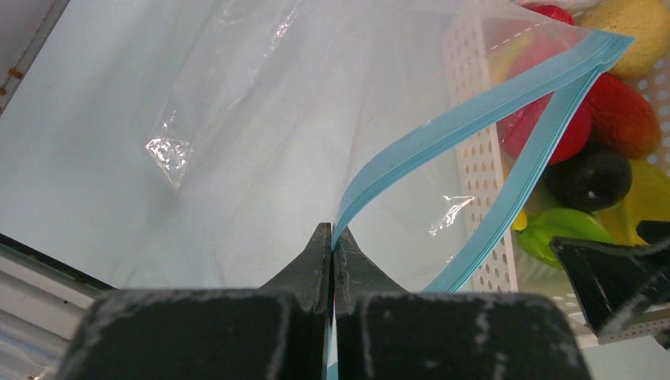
1. Kindly provide the distance between the zip-top bag near column 269, row 111 and the spot at pixel column 92, row 290. Use centimetres. Leave out the unit.
22.8
2. What depth would a depth sensor at the camera report for the zip-top bag near column 269, row 111? Use centimetres. Leave out the unit.
31.9
3. Distance from camera to the spot at pixel column 552, row 169: does it exceed 60 cm?
no
4. Measure the straight-line distance from the spot at pixel column 58, row 150 to the spot at pixel column 210, row 195. Use centimetres. Leave out the unit.
13.9
5. What's the depth to the spot at pixel column 510, row 157? Use centimetres. Leave out the unit.
31.2
6. Roughly how far is the spot at pixel column 558, row 351 from the spot at pixel column 592, row 19 in the actual scene? Use centimetres. Leave out the unit.
36.6
